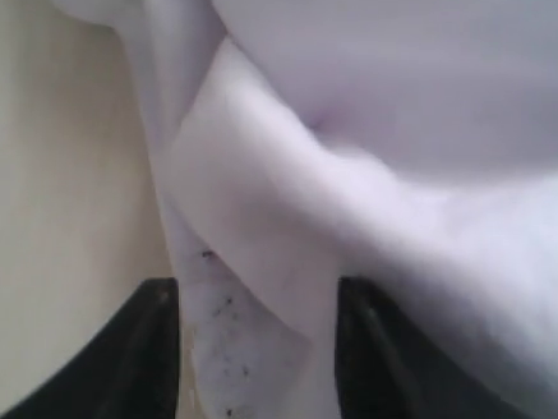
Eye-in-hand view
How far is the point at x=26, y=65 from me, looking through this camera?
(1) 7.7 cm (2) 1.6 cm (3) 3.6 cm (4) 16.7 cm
(4) 16.7 cm
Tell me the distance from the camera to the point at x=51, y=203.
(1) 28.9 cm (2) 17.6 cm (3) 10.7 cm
(2) 17.6 cm
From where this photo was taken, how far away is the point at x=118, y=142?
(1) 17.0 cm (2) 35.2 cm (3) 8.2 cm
(1) 17.0 cm
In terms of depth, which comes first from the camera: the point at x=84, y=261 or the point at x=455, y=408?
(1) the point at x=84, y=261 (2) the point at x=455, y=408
(2) the point at x=455, y=408
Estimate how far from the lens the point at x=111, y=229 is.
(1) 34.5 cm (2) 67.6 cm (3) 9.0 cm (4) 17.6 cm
(4) 17.6 cm
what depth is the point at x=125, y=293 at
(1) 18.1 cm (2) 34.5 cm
(1) 18.1 cm
